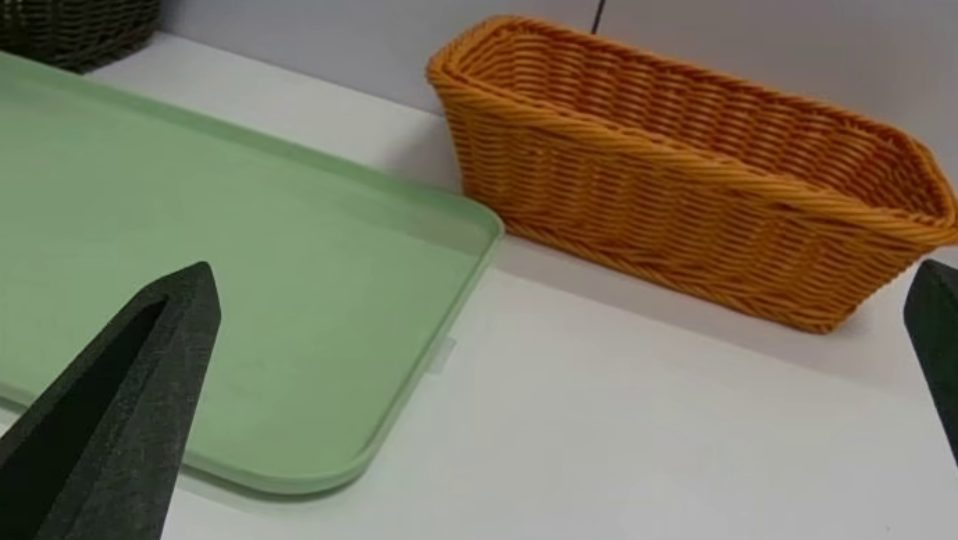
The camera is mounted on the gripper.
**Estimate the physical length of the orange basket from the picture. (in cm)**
25.5 cm

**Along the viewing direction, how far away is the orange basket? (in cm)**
44.8 cm

